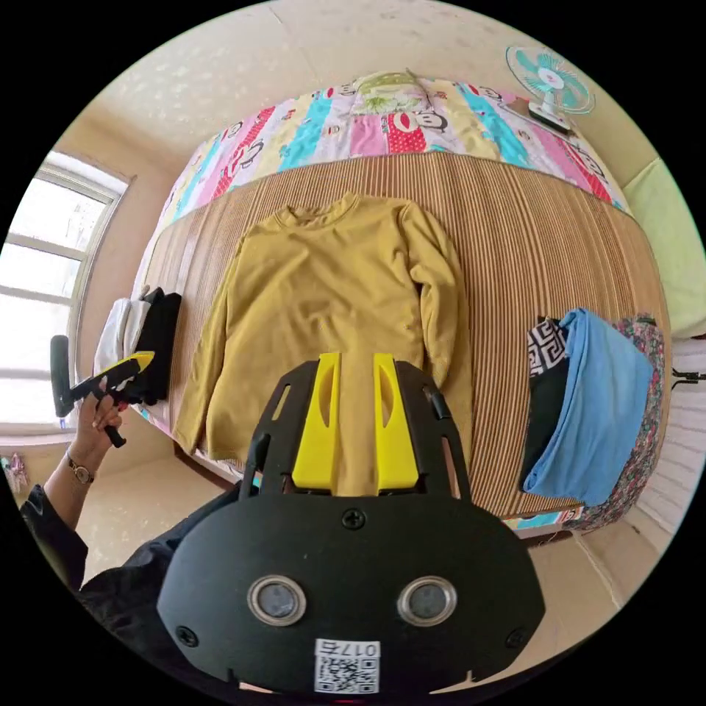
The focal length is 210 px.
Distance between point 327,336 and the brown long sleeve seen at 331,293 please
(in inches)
A string stretched from point 327,336 to the brown long sleeve seen at 331,293 would measure 3.3 inches.
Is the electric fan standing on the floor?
No, it's up on the bed
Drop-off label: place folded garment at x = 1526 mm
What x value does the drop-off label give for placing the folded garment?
The label gives an x value of 1526 mm.
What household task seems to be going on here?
Folding clothes
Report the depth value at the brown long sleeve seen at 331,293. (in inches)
The estimated depth of the brown long sleeve seen at 331,293 from the camera is 14.7 inches.
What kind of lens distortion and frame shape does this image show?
It has a strong fisheye distortion, with a circular view surrounded by black.
